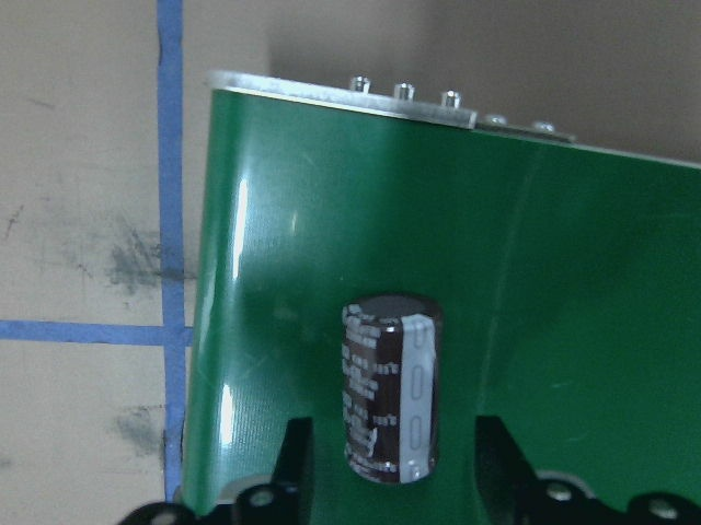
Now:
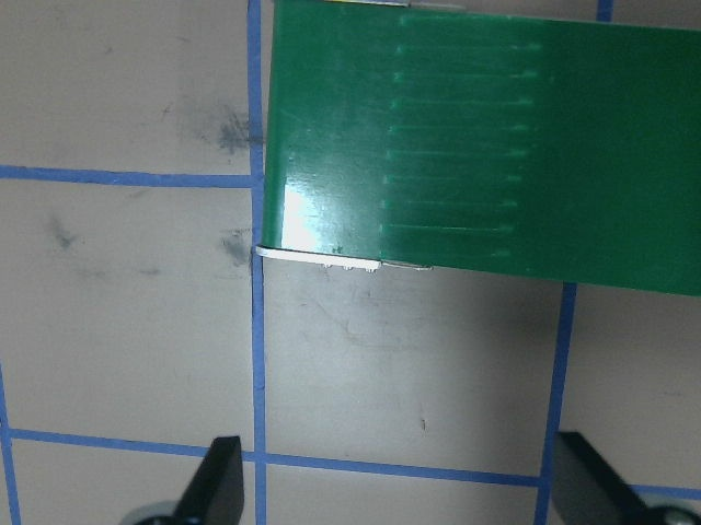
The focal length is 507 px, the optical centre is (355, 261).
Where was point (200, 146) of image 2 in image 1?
[77, 279]
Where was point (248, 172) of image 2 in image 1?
[159, 322]
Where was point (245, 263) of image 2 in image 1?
[154, 452]
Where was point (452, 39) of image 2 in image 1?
[543, 191]
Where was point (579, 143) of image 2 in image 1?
out of view
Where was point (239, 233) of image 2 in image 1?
[144, 411]
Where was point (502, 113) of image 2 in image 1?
[611, 314]
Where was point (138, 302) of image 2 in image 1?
out of view
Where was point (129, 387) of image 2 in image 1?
out of view
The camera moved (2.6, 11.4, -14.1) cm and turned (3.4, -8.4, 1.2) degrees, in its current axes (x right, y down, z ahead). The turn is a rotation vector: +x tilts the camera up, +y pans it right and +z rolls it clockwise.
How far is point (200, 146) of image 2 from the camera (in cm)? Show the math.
Same point in image 1: (77, 279)
Lens distortion: small
Without the rotation = (77, 279) rotated by (-3.4, 8.4, -1.2) degrees = (167, 312)
Shift in y = 312 - 146 = 166 px
Pixels from centre = 312 - 261 = 51 px
Depth = (focal length * move down - pixels from centre * move ahead) / shift = (507 * 11.4 - 51 * (-14.1)) / 166 = (5779.8 - (-719.1)) / 166 = 6498.9 / 166 = 39.1 cm
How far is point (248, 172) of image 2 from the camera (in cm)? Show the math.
Same point in image 1: (159, 322)
Lens distortion: small
Without the rotation = (159, 322) rotated by (-3.4, 8.4, -1.2) degrees = (241, 353)
Shift in y = 353 - 172 = 181 px
Pixels from centre = 353 - 261 = 92 px
Depth = (focal length * move down - pixels from centre * move ahead) / shift = (507 * 11.4 - 92 * (-14.1)) / 181 = (5779.8 - (-1297.2)) / 181 = 7077 / 181 = 39.1 cm
